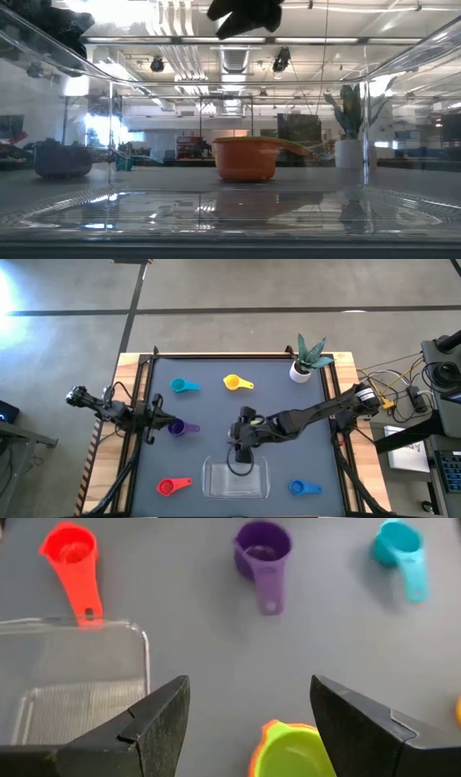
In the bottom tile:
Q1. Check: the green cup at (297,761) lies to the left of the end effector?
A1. no

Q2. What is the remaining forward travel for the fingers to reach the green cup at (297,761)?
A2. 10.8 centimeters

